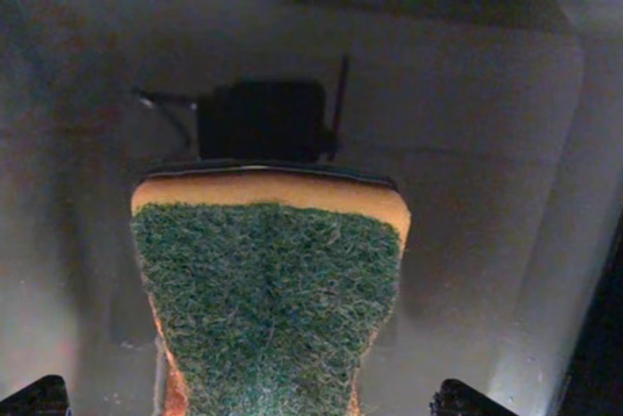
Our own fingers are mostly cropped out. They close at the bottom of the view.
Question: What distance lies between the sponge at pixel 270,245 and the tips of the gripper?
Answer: 3.7cm.

